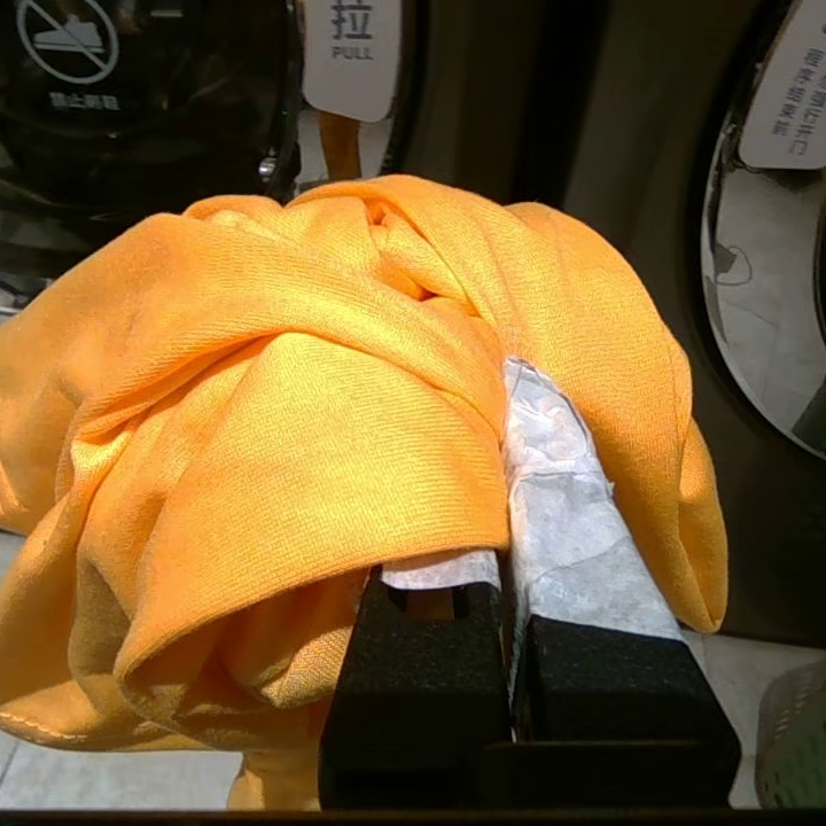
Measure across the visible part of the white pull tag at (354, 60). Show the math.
True span ≈ 5.1 cm
Endpoints: (304, 60), (399, 60)
Span in the image = 399 - 304 = 95 px
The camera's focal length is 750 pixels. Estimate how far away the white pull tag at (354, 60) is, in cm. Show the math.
Distance from the camera = focal length * true span / span in the image = 750 * 5.1 / 95 = 40.3 cm
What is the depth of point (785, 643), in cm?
78.6
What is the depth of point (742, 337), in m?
0.49
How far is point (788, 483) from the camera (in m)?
0.59
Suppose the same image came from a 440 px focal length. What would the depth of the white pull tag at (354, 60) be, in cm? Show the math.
Distance from the camera = focal length * true span / span in the image = 440 * 5.1 / 95 = 23.6 cm
